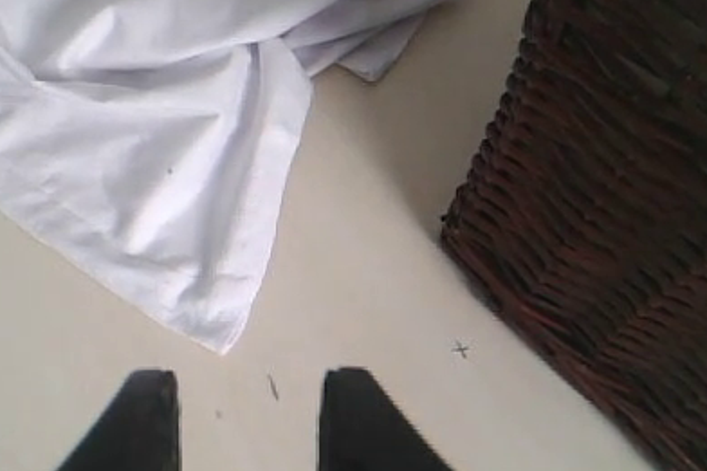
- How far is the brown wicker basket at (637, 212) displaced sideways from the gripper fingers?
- Right 6.2 inches.
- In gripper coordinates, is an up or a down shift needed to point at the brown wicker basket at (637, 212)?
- Down.
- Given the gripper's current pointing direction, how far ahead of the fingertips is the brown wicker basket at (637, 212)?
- 8.9 inches.
